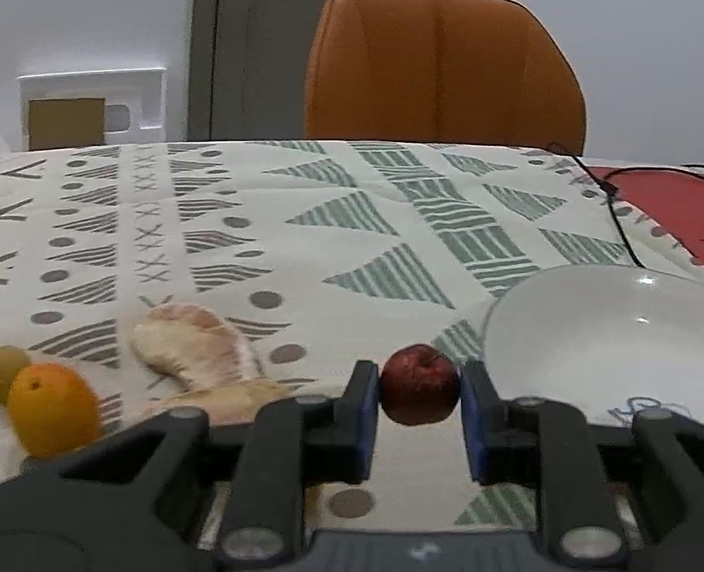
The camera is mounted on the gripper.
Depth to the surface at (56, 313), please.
It's about 28.2 cm away.
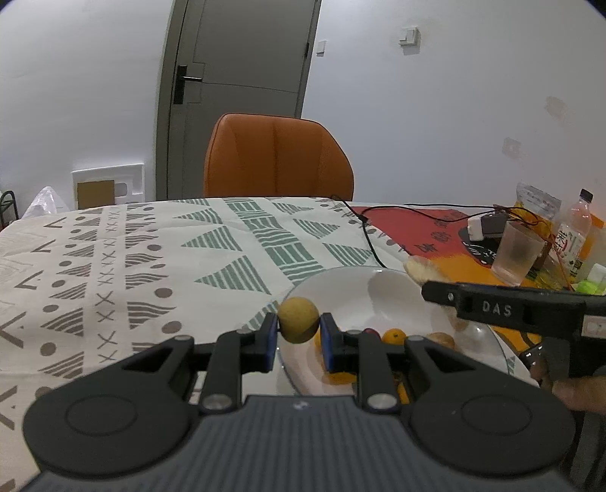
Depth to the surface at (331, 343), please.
It's about 10.8 cm away.
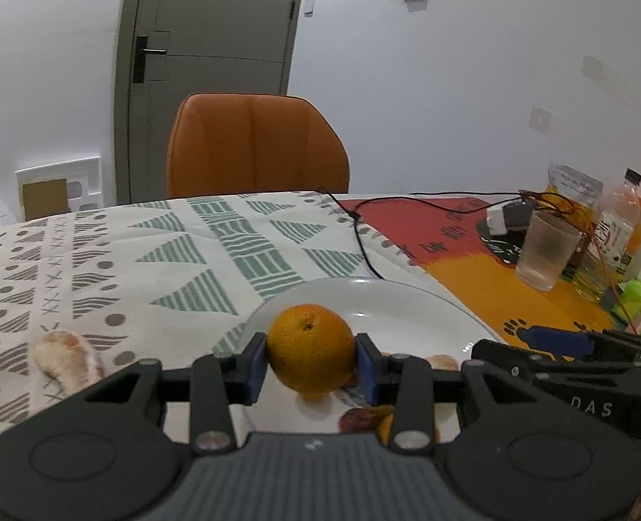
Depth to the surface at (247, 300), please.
It's about 30.6 cm away.
